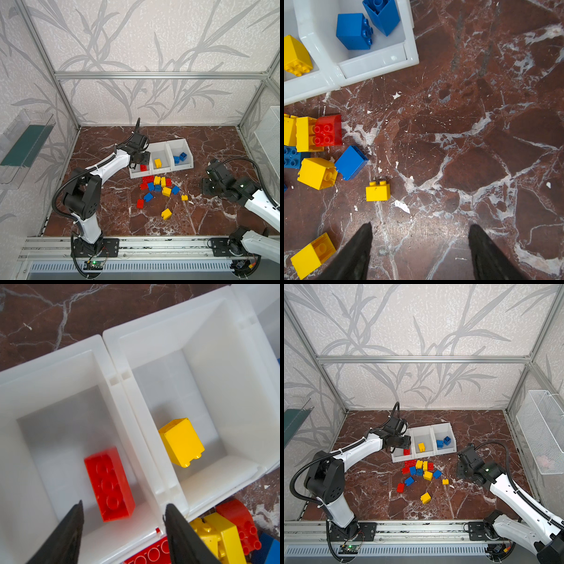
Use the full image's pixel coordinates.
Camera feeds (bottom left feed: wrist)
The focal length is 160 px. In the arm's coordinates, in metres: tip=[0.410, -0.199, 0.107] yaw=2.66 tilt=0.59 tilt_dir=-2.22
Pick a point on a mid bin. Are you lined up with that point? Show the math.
Mid bin: pixel (240, 385)
Where the gripper would land: (115, 487)
Error right in the picture ≈ 0.119 m
Error up in the picture ≈ 0.090 m
Picture right, in the arm's axes = (cos(yaw), sin(yaw)) = (cos(2.66), sin(2.66)) = (-0.886, 0.463)
Picture up, in the arm's axes = (-sin(yaw), cos(yaw)) = (-0.463, -0.886)
Move = error right · picture right + error up · picture up = 0.119 · (-0.886, 0.463) + 0.090 · (-0.463, -0.886) = (-0.147, -0.025) m
New position = tip + move = (0.410, -0.199) + (-0.147, -0.025) = (0.263, -0.224) m
Distance to move = √((-0.147)² + (-0.025)²) = 0.149 m
Lined up (within 0.02 m)? 0.149 ≥ 0.02, so no
